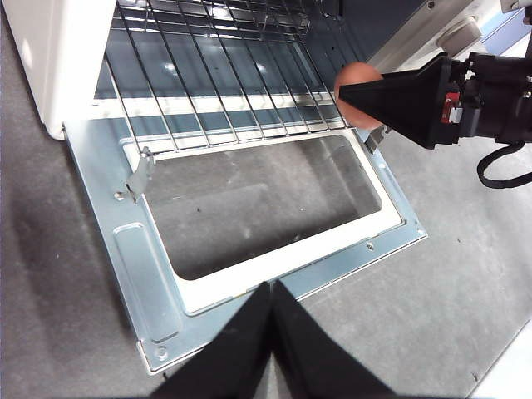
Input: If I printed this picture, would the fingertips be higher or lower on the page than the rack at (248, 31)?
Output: lower
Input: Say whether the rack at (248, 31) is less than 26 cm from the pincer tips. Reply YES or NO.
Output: NO
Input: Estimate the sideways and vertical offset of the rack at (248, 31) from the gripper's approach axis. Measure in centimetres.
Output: left by 2.7 and up by 9.9
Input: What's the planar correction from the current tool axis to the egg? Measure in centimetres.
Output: right by 7.0 and up by 6.0
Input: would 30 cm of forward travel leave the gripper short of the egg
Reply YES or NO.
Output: NO
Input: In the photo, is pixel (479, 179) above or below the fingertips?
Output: above
